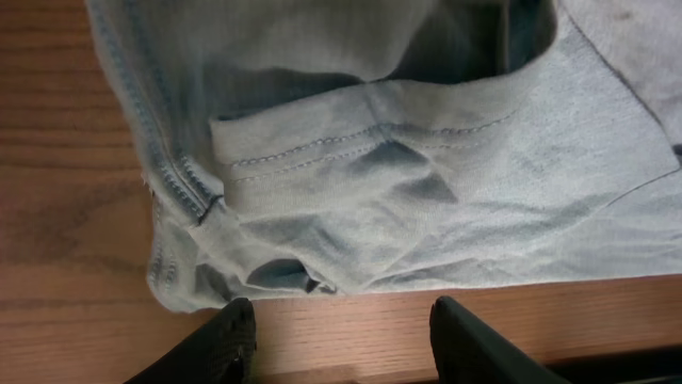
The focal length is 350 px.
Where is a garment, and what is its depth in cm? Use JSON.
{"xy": [396, 145], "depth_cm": 14.2}
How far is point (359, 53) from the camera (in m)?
0.12
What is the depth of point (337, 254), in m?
0.17
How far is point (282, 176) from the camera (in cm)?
14.0
